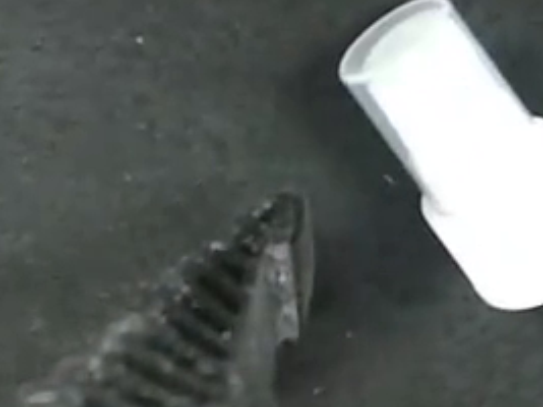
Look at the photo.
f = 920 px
<question>Tell me the distance from the viewpoint to the white spray cap at pixel [452, 131]. Answer in centimetres.</question>
<answer>12.1 cm</answer>
<question>Tell which is farther away: pixel [188, 359] or pixel [147, 84].</question>
<answer>pixel [147, 84]</answer>
<question>Judge whether pixel [145, 43] lies more than 20 cm away from the camera. Write 1 for yes and 0 for no.</question>
<answer>0</answer>
<question>Could you estimate how far pixel [428, 296] is from the camera? Answer in centimetres.</question>
<answer>14.6 cm</answer>
<question>Work out how far the white spray cap at pixel [452, 131] is from pixel [517, 235]. Answer in centimetres.</question>
<answer>1.8 cm</answer>
<question>So how far away from us is pixel [509, 17] in this picture? Answer in centimetres.</question>
<answer>12.6 cm</answer>
<question>Please estimate how far pixel [428, 296] lies from pixel [188, 359]. Answer in centimetres.</question>
<answer>5.3 cm</answer>
